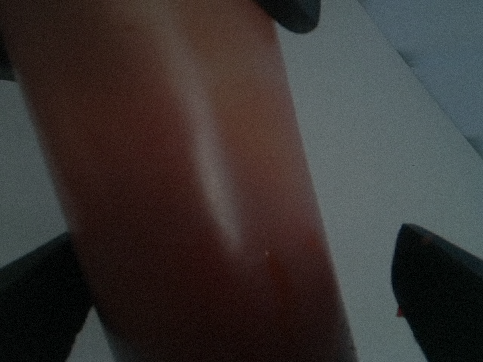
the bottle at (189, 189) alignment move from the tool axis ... 0.5 in left and 1.7 in up
